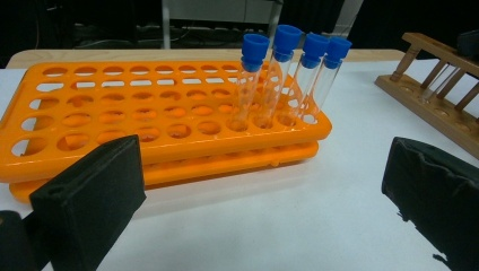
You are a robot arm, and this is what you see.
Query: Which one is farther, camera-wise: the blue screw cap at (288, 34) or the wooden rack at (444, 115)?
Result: The wooden rack.
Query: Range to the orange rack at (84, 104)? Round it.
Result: 19 centimeters.
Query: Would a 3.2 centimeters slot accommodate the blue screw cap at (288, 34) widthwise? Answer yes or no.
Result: Yes.
